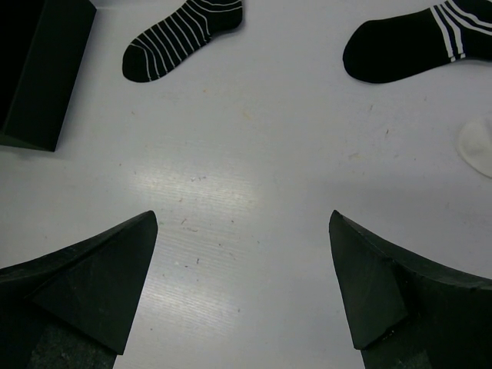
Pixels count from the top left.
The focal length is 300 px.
Would you say the sock at (181, 35) is less than 700 mm from the gripper's fingertips? Answer: Yes
